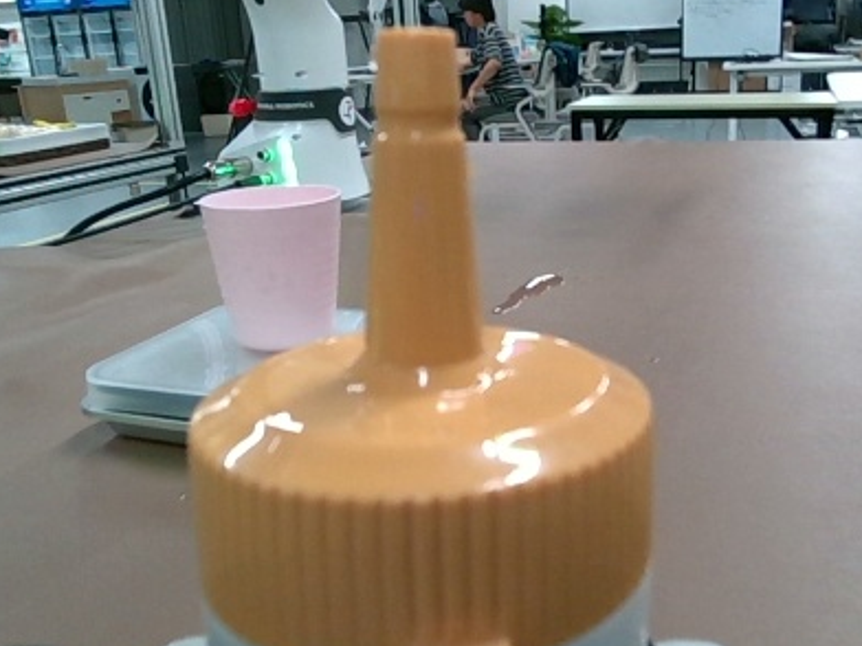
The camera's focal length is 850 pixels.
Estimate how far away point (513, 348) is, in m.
0.104
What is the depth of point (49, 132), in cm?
178.9
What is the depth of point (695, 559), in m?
0.334
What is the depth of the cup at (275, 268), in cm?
44.3
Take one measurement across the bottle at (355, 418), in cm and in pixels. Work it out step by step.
Real span ≈ 5.0 cm
Edges: (194, 418), (649, 418)
Apparent span = 649 - 194 = 455 px
